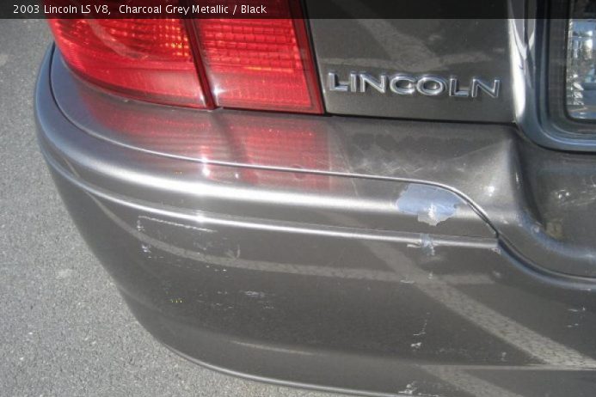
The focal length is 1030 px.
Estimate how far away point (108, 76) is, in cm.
118.3
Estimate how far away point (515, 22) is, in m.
1.024
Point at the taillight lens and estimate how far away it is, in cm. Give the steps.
Location: (133, 58)
Edge pixels: (52, 32), (199, 78)
Span in pixels = sqrt((199 - 52)**2 + (78 - 32)**2) = 154 px
Real span ~ 17.0 cm
Distance from the camera = focal length * real span / span in pixels = 1030 * 17.0 / 154 = 113.7 cm
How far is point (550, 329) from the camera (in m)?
1.135
